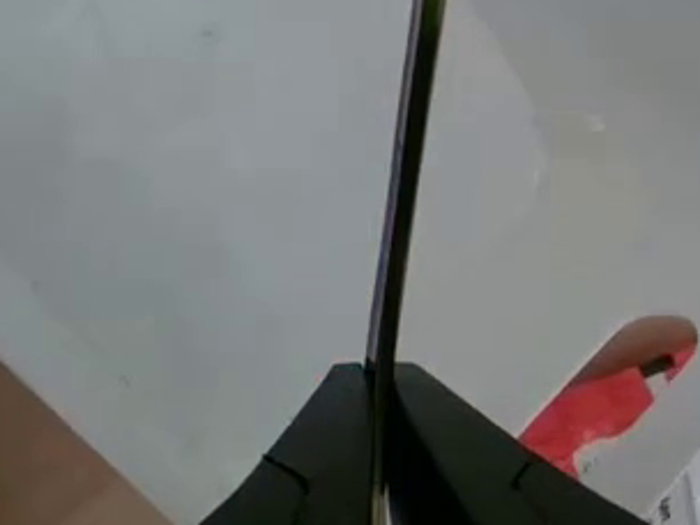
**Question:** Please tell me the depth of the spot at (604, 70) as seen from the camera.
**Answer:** Looks like 17.1 cm.

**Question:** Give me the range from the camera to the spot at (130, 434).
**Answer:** Somewhere near 16.7 cm.

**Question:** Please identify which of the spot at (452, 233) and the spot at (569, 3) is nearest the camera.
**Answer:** The spot at (569, 3).

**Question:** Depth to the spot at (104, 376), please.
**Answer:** The camera is 16.1 cm from the spot at (104, 376).

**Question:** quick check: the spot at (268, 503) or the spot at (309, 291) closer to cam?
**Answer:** Pretty sure it's the spot at (268, 503).

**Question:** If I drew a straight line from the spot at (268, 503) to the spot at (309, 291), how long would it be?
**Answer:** That's roughly 11.6 cm.

